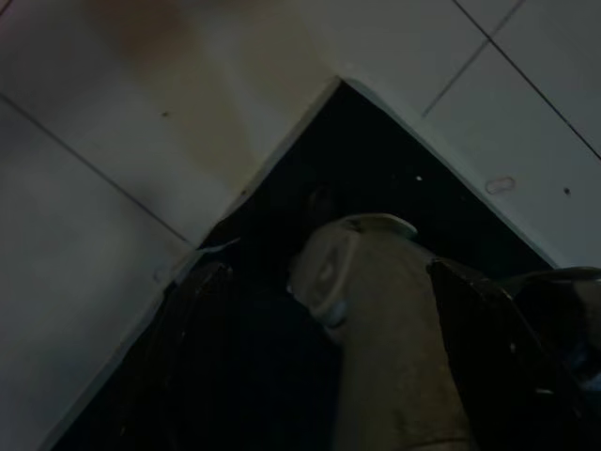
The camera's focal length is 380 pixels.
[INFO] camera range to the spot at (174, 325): 0.077 metres.
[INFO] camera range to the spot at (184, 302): 0.083 metres.
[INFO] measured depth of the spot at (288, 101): 0.568 metres.
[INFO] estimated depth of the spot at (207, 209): 0.568 metres.
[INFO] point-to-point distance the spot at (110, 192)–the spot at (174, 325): 0.551 metres.
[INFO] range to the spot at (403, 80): 0.582 metres.
